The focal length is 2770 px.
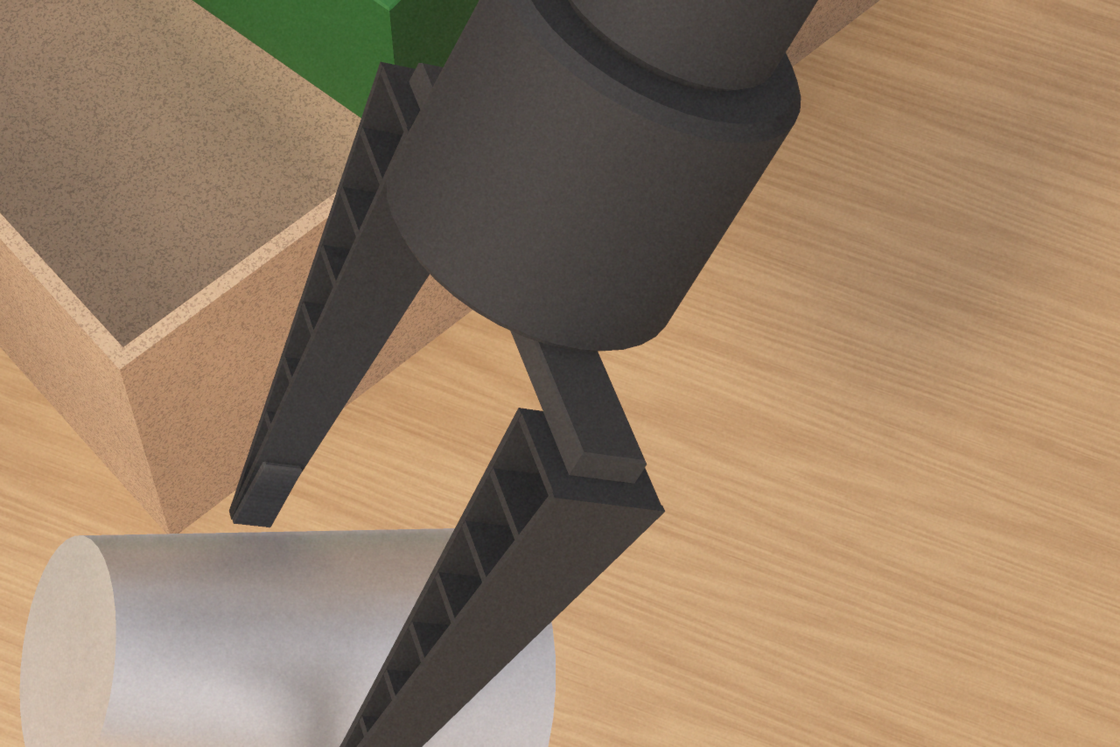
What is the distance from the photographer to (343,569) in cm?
59.0

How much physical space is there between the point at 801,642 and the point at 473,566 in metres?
0.376

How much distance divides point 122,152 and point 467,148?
0.497 meters

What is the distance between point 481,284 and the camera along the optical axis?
1.654 ft

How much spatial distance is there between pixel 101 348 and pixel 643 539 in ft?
0.658

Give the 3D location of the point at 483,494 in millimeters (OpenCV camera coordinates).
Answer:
(-14, 23, 516)

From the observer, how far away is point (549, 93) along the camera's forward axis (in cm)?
48.3

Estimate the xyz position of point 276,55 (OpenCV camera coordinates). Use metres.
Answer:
(-0.101, -0.114, 0.989)

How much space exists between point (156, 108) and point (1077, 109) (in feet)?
1.075

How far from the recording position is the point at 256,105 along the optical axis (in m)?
0.983

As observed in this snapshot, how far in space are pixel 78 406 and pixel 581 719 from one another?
0.625 feet

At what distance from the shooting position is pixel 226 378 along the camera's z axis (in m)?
0.853

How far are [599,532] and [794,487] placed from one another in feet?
1.378

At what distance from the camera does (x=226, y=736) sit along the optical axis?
0.568 m

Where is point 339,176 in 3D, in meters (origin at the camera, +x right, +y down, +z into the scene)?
(-0.077, -0.069, 0.969)

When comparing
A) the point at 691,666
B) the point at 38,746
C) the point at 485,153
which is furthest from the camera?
the point at 691,666

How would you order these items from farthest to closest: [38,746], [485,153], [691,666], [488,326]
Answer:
[488,326], [691,666], [38,746], [485,153]

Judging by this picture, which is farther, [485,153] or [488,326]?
[488,326]

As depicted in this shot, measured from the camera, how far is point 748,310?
948 mm

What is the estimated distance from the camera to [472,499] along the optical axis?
51.8cm

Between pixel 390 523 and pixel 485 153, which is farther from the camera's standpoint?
pixel 390 523

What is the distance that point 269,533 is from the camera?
1.970 ft

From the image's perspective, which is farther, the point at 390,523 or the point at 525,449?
the point at 390,523
